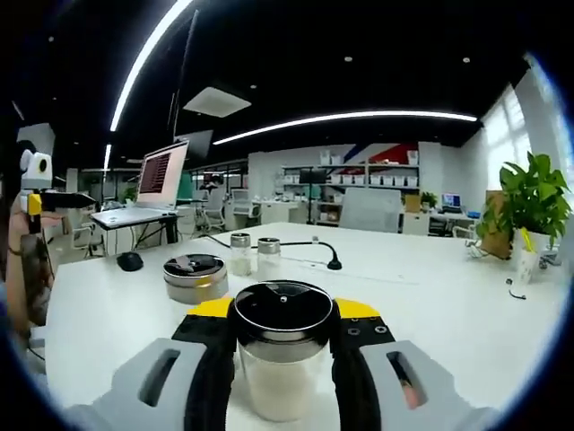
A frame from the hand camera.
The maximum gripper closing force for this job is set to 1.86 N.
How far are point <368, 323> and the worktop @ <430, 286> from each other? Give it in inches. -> 14.5 inches
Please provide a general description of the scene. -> The photo shows an office or workshop with a dark ceiling and bright linear lights. A white table in the foreground holds several containers, a computer mouse, a black cable and a leafy green plant, with a laptop to the left. Shelves, desks and chairs are visible in the background.
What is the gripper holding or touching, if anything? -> A clear jar with a dark, shiny lid.
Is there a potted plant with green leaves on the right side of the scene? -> Yes, there is.
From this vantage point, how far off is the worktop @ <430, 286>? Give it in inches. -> 11.6 inches
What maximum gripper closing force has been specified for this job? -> The maximum gripper closing force is specified as 1.86 N.
